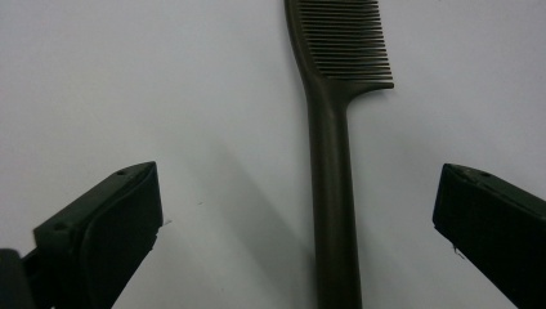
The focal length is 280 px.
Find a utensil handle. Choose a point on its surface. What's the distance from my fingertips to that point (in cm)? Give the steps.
Where the fingertips would meet: at (294, 170), depth ≈ 11.2 cm
Utensil handle: at (336, 249), depth ≈ 12.2 cm
Ahead = object depth − fingertip depth = 12.2 − 11.2 = 1.0 cm
Right of the fingertips ≈ 1.9 cm
Down from the fingertips ≈ 3.5 cm
Straight-line distance = √(ahead² + right² + down²) = √(1.0² + 1.9² + 3.5²) = 4.1 cm
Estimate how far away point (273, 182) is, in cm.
14.1
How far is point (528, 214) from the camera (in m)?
0.061
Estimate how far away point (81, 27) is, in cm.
15.5
